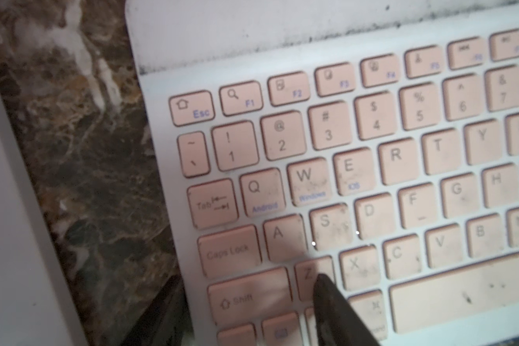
(1) How long is the Shift key at x=250, y=297 please? Report lengths in inches.
Solution: 1.1 in
(2) In this picture, how far from the camera is the Shift key at x=250, y=297? Report lengths in inches.
Solution: 3.6 in
(3) open gripper how much for the Shift key at x=250, y=297? Report lengths in inches.
Solution: 0.6 in
